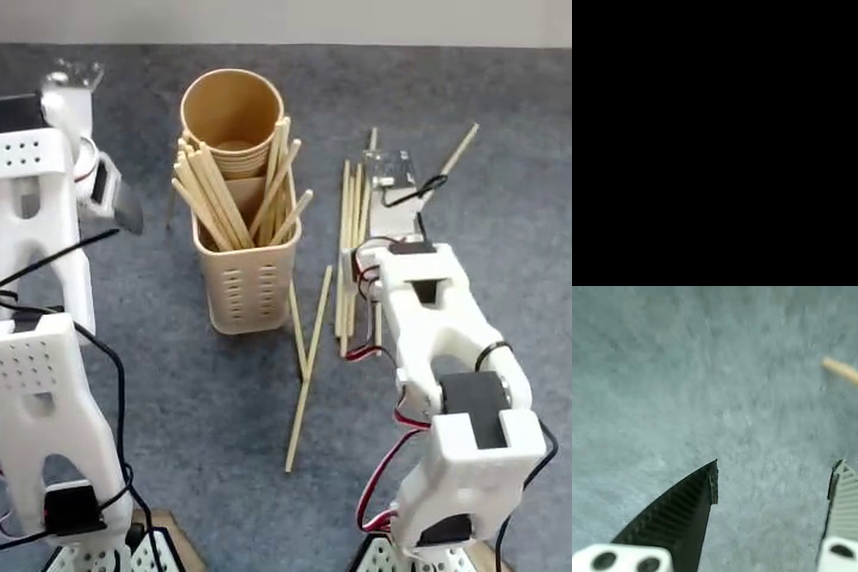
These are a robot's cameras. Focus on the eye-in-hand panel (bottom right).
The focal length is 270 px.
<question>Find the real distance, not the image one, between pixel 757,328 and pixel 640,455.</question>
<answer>11.5 centimeters.</answer>
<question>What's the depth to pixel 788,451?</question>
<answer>18.0 centimeters.</answer>
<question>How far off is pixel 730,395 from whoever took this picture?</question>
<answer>17.0 centimeters.</answer>
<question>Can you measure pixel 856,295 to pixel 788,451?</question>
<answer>10.0 centimeters.</answer>
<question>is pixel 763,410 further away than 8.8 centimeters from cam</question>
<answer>Yes.</answer>
